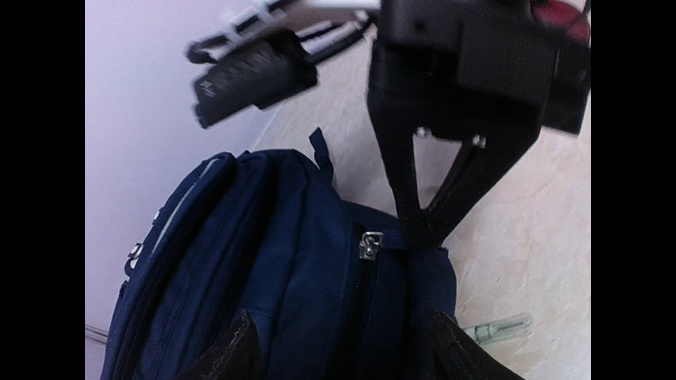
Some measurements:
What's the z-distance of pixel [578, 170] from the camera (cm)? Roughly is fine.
17 centimeters.
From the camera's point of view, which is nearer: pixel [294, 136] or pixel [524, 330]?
Pixel [524, 330].
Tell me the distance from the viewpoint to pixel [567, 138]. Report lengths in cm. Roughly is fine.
18 centimeters.
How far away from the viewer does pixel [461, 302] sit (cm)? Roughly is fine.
19 centimeters.
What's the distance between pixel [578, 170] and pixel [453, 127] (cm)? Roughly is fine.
17 centimeters.
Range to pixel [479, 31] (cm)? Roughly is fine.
7 centimeters.
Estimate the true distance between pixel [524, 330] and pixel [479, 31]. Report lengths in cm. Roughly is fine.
19 centimeters.
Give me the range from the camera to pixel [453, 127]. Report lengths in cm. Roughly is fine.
9 centimeters.
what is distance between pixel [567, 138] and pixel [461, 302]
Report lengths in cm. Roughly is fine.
17 centimeters.
